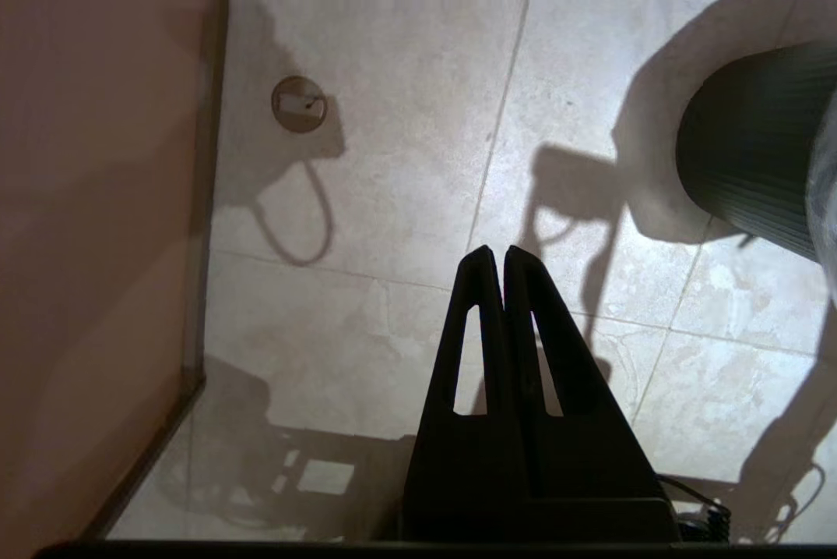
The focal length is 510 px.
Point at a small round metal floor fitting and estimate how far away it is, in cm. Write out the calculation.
Position in the image: (300, 104)
Opposite edges: (277, 120), (319, 88)
Span in pixels = √((319 − 277)² + (120 − 88)²) = 53 px
Physical span ≈ 5.9 cm
Distance = focal length × physical span ÷ span in pixels = 510 × 5.9 ÷ 53 = 56.8 cm
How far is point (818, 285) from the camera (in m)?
0.702
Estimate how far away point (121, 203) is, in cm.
38.9
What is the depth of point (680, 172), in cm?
62.8
